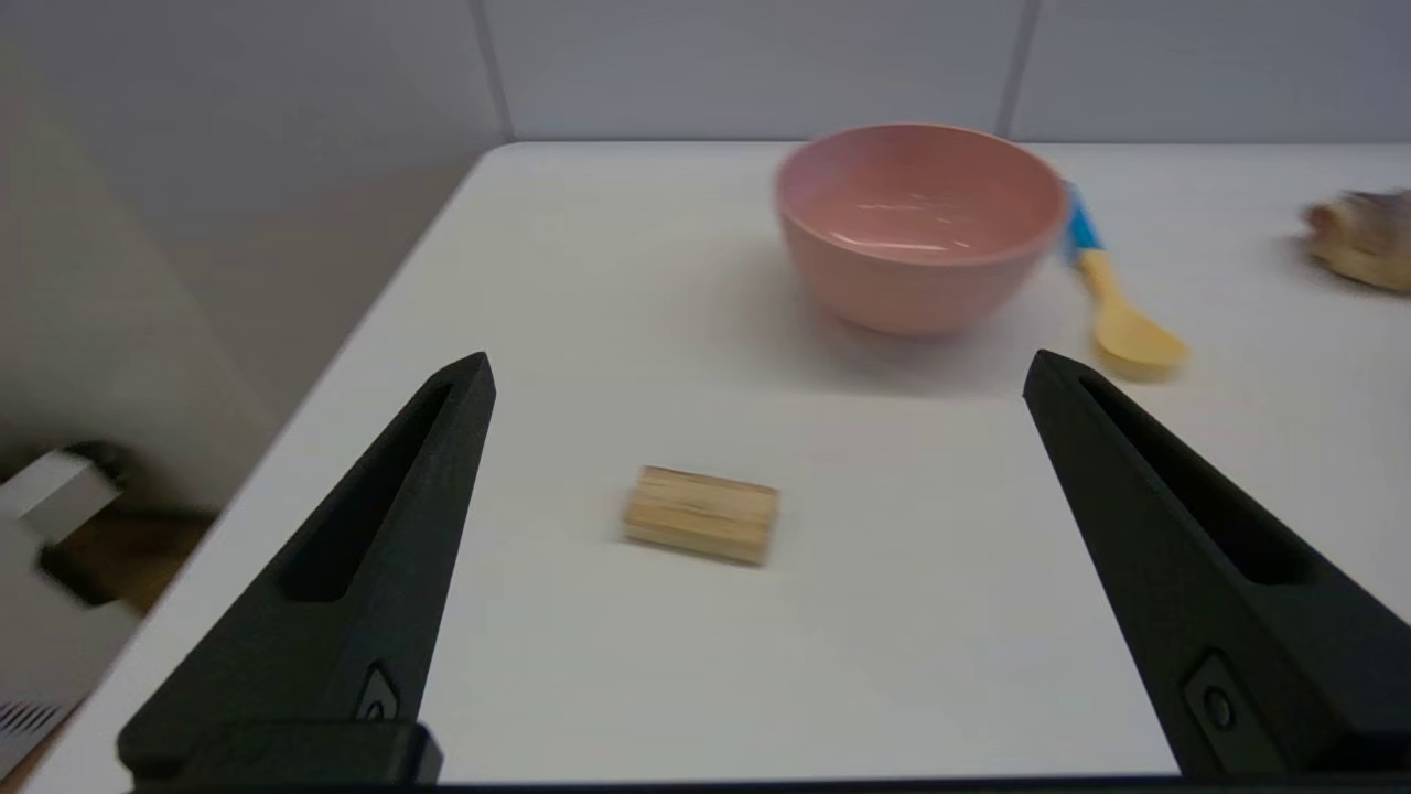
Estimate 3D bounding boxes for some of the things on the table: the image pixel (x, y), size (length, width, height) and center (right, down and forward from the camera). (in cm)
1. wooden block: [729, 519], [6.0, 3.1, 1.6], [-0.1, 5.2, 30.1] cm

